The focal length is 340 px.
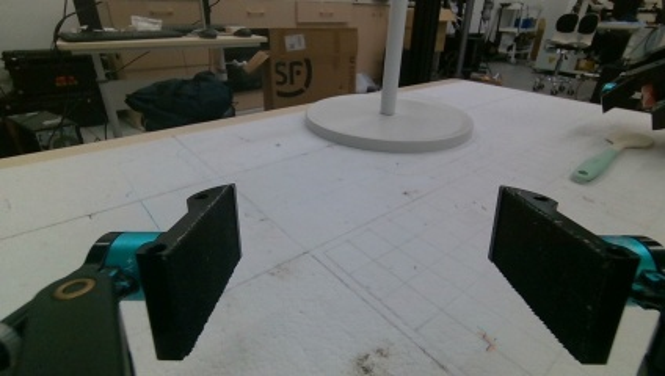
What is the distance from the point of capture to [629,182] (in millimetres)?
306

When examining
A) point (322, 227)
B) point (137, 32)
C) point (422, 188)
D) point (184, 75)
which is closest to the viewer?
point (322, 227)

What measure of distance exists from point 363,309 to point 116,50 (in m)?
1.465

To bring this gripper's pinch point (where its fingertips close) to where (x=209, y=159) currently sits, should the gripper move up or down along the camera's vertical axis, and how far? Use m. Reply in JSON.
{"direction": "up", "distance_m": 0.036}

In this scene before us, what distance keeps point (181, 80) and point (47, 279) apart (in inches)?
43.85

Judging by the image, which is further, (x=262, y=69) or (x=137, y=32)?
(x=262, y=69)

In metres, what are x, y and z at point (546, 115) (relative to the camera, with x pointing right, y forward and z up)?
(0.318, 0.502, 0.109)

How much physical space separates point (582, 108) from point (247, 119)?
1.730 feet

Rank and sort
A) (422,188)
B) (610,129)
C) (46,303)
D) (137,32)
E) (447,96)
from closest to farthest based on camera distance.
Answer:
1. (46,303)
2. (422,188)
3. (610,129)
4. (447,96)
5. (137,32)

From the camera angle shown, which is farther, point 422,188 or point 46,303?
point 422,188

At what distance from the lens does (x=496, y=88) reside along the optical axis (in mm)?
675

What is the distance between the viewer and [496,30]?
12.124 ft

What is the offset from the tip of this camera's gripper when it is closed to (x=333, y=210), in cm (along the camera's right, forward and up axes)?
(-0.9, 14.2, -0.9)

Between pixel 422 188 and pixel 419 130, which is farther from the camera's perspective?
pixel 419 130

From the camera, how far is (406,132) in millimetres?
378

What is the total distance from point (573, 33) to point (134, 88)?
3719 millimetres

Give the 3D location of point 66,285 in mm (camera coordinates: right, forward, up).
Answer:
(-48, 61, -18)

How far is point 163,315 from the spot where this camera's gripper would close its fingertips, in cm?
6.6

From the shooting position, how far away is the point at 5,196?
262 millimetres

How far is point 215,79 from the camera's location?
1169mm

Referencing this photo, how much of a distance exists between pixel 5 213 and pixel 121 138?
0.510 ft

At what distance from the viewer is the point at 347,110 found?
45.4 centimetres

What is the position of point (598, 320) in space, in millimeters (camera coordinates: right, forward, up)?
(48, 61, -24)

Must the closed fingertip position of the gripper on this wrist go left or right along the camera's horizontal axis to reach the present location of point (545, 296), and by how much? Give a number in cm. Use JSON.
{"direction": "right", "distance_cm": 3.9}

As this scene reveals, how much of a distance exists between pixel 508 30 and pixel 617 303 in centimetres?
437.7

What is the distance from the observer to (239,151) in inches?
13.96

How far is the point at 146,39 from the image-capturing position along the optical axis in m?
1.341
